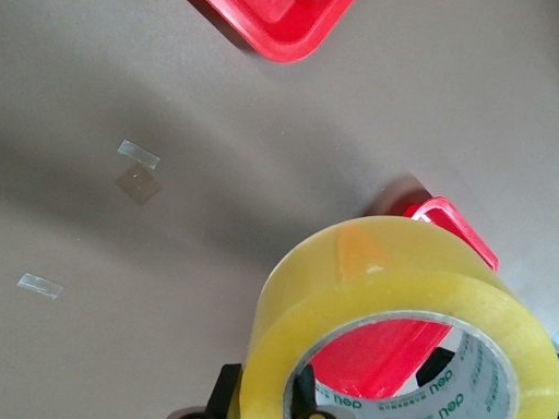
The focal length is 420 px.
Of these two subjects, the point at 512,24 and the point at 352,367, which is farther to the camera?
the point at 352,367

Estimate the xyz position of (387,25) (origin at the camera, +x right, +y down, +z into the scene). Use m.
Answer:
(0.096, -0.163, 0.378)

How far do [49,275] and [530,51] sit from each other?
1.788ft

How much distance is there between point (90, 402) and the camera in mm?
416

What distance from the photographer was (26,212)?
0.31 meters

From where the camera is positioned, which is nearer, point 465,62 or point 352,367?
point 465,62

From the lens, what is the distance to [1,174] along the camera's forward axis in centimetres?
29.2

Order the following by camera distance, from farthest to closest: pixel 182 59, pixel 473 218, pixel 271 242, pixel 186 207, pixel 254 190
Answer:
pixel 473 218
pixel 271 242
pixel 254 190
pixel 186 207
pixel 182 59

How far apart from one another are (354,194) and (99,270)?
0.848 ft

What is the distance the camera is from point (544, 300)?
845 mm

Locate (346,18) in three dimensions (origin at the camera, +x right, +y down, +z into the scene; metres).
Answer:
(0.056, -0.159, 0.357)

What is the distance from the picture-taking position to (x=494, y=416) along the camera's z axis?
14.7 centimetres

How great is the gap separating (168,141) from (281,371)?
24.2 cm

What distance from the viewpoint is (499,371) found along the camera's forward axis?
0.452 ft

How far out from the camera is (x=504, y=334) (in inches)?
4.99

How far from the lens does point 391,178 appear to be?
468mm

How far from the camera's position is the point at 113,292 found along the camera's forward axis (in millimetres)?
372

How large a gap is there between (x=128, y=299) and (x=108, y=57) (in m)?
0.21

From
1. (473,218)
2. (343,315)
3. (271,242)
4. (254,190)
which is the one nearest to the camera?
(343,315)

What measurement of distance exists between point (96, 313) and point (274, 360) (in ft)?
0.96

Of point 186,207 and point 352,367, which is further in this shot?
point 352,367

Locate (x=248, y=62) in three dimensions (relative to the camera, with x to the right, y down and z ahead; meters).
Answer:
(-0.024, -0.114, 0.336)

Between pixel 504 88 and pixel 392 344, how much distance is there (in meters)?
0.38
